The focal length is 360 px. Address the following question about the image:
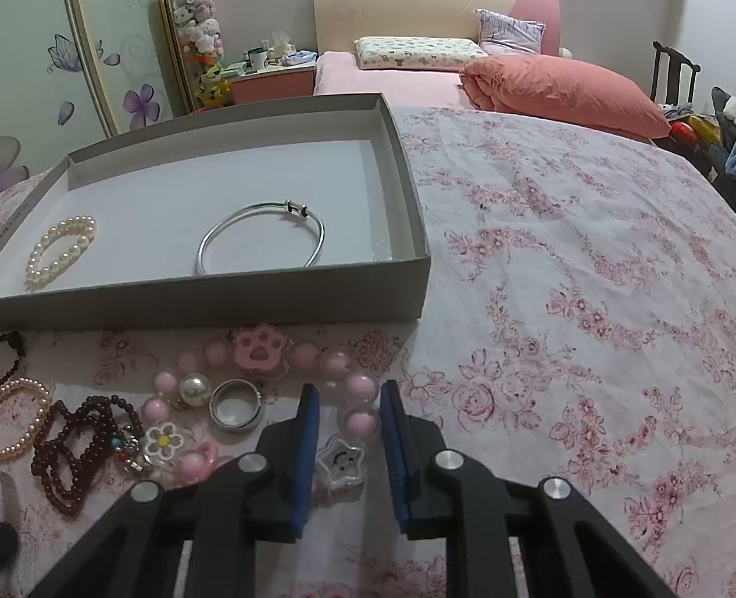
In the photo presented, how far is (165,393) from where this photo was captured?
0.414 ft

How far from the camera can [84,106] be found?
942mm

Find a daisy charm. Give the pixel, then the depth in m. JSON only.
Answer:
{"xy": [163, 441], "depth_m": 0.114}

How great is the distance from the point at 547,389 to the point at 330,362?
0.088 meters

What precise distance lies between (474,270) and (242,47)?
2228mm

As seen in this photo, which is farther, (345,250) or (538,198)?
(538,198)

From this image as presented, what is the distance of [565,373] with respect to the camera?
13.2 centimetres

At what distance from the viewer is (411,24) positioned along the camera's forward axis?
61.66 inches

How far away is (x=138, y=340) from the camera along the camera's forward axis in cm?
14.5

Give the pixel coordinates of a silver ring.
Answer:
[235,404]

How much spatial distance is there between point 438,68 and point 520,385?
1736 millimetres

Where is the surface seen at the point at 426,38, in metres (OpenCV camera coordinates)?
(0.338, -1.426, 1.560)

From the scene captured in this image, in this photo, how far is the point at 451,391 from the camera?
130mm

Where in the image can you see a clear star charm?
[344,462]

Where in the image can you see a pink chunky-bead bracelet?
(335, 361)

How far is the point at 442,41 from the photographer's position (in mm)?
1525

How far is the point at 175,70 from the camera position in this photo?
1601mm

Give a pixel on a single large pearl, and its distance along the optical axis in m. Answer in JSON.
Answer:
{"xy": [195, 387], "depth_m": 0.125}

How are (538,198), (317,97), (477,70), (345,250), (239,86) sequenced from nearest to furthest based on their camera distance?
(345,250)
(538,198)
(317,97)
(477,70)
(239,86)

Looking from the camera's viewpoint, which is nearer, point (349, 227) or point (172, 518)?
point (172, 518)

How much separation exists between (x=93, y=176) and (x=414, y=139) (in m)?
0.310

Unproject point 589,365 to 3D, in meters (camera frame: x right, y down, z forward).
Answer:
(0.098, 0.029, 0.134)
